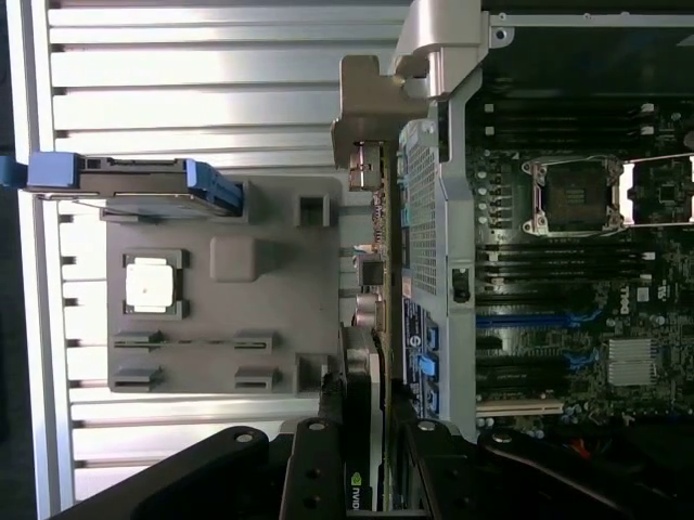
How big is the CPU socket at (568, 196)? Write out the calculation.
Actual size ≈ 8.1 cm
Edge pixels: (532, 196), (618, 196)
Size in the image = 618 - 532 = 86 px
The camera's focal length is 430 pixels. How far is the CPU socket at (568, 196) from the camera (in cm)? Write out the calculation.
Distance from the camera = focal length × actual size / size in the image = 430 × 8.1 / 86 = 40.5 cm
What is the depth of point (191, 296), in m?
0.404
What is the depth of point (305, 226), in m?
0.379
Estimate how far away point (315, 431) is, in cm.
10.3
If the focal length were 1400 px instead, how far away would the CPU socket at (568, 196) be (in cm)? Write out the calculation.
Distance from the camera = focal length × actual size / size in the image = 1400 × 8.1 / 86 = 131.9 cm
